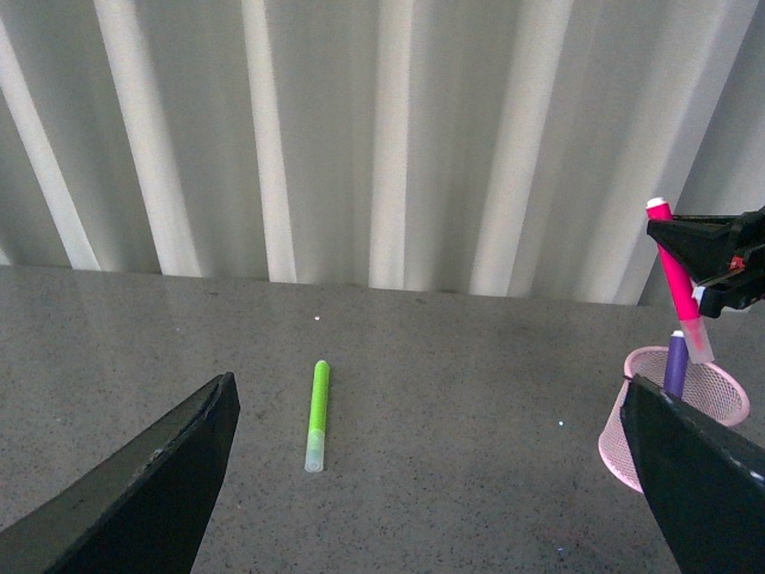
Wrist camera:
The arm brings its fingertips to the green marker by translating the gripper 6.9 centimetres left, 25.9 centimetres down and 24.9 centimetres forward.
To be level with the pink pen, the gripper must still advance 22.4 centimetres.
The lateral offset of the pink pen from the gripper fingertips is 22.8 centimetres right.
